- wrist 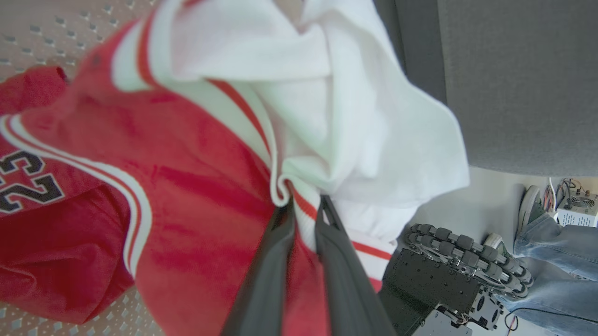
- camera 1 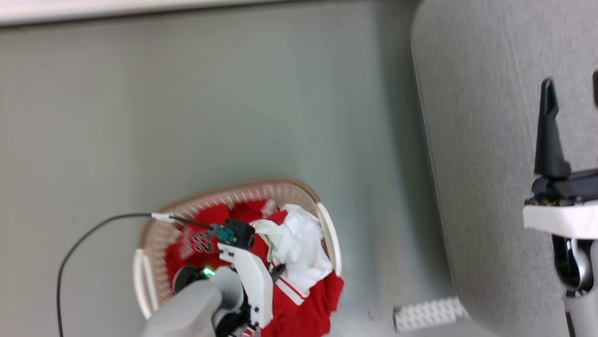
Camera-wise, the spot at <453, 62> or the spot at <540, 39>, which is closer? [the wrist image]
The spot at <540, 39> is nearer the lens.
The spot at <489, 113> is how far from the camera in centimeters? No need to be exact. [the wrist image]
About 25 cm.
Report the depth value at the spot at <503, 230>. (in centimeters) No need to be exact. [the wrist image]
Its depth is about 70 cm.
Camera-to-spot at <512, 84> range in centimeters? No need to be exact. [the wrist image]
Approximately 23 cm.
